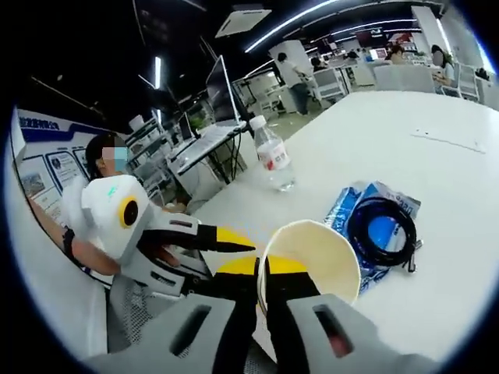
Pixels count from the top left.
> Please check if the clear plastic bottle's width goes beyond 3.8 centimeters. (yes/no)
yes
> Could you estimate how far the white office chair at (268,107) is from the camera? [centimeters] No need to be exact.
The camera sees the white office chair at (268,107) at a depth of 444 centimeters.
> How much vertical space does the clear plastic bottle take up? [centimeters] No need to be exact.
In this pose, the height of the clear plastic bottle is 17 centimeters.
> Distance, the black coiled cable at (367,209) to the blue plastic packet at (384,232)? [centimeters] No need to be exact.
Measured in 3D, the distance from the black coiled cable at (367,209) to the blue plastic packet at (384,232) is 5 centimeters.
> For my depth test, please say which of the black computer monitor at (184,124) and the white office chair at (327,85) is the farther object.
In terms of distance to the camera, between the black computer monitor at (184,124) and the white office chair at (327,85) the larger belongs to the white office chair.
